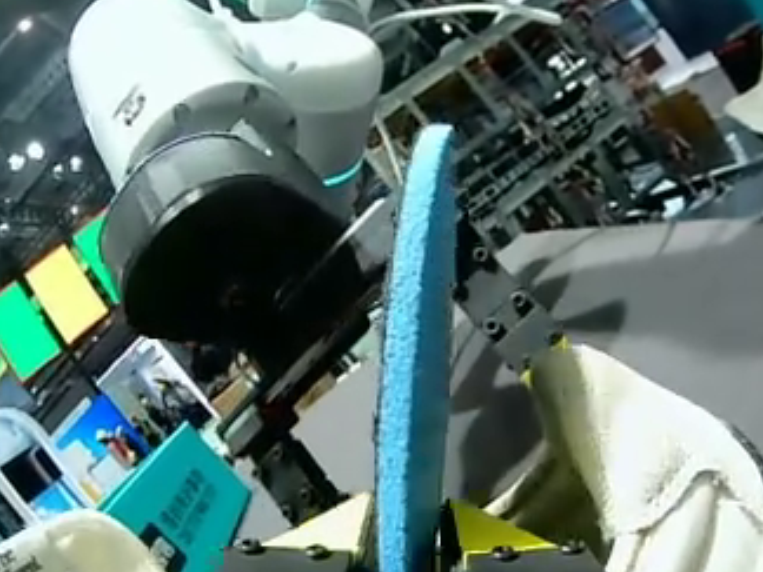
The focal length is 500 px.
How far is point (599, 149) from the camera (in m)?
2.44
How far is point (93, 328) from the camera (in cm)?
494.9
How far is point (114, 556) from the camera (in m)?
0.12
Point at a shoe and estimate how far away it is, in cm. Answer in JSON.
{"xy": [686, 509], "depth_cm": 9.1}
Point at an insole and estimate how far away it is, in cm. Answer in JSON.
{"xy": [410, 366], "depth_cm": 9.1}
